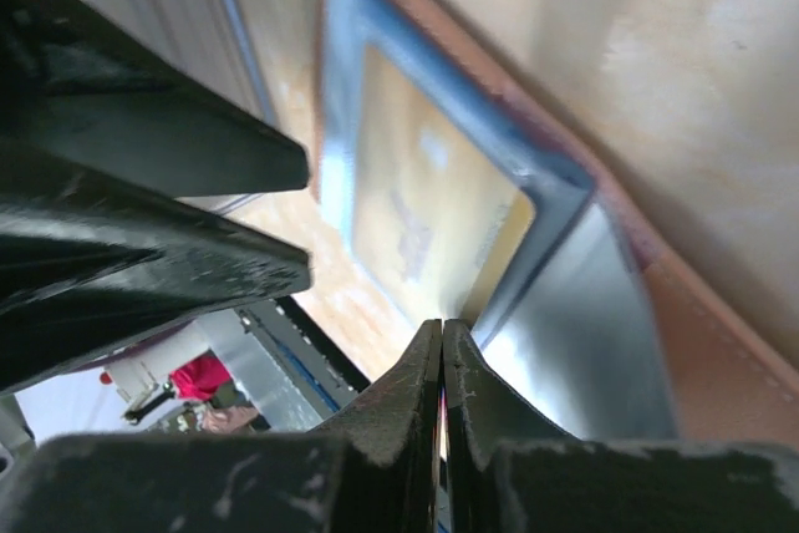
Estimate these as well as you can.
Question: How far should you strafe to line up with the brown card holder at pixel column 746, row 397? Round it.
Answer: right by 0.05 m

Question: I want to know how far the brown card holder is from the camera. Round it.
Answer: 0.09 m

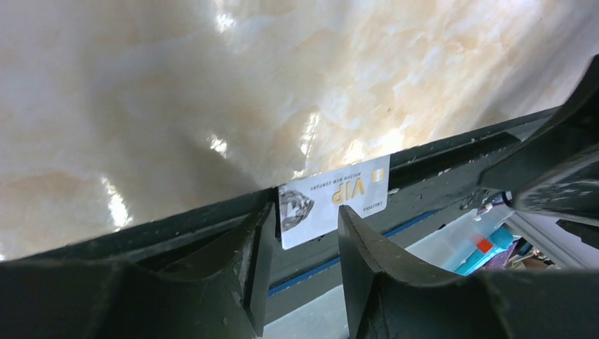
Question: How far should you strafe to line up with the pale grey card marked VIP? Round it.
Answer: right by 0.03 m

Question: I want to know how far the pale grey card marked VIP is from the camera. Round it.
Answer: 0.19 m

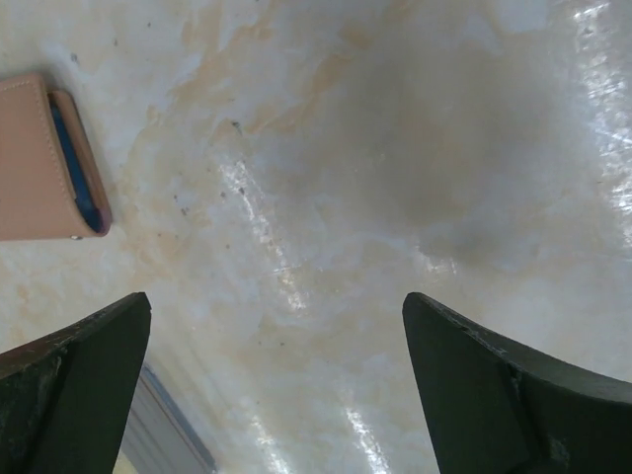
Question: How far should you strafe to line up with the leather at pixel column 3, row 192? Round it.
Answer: left by 0.14 m

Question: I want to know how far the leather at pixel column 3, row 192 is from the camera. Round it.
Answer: 0.22 m

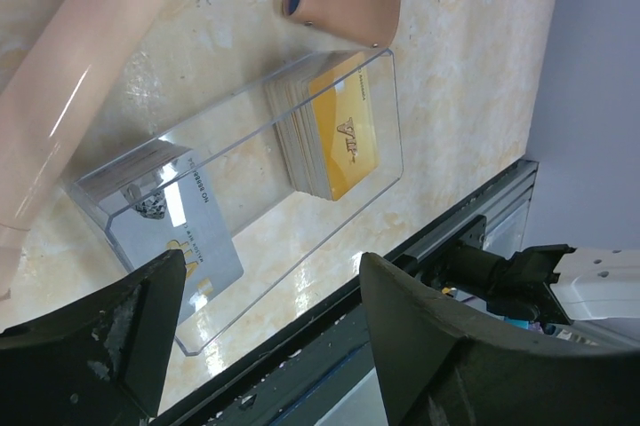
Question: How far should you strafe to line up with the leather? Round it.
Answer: right by 0.07 m

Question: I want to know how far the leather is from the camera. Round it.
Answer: 0.28 m

